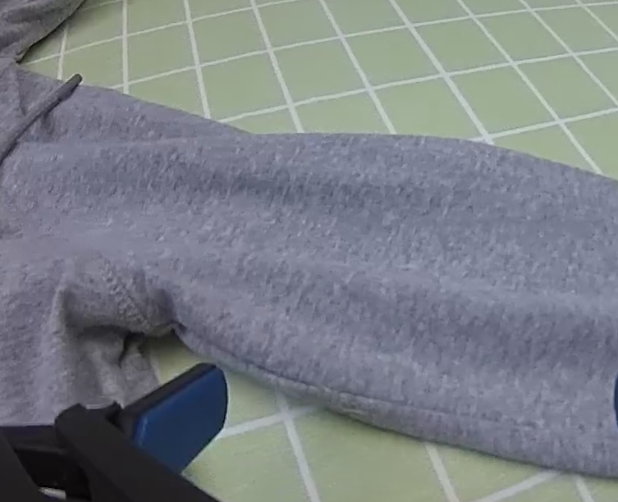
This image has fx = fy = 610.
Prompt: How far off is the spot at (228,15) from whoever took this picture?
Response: 0.327 metres

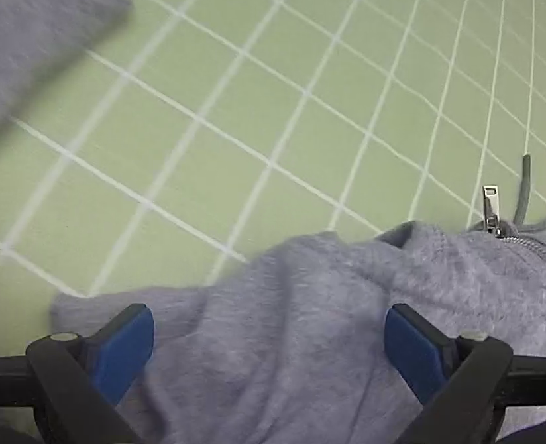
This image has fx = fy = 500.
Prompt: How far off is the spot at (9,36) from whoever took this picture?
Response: 0.170 metres

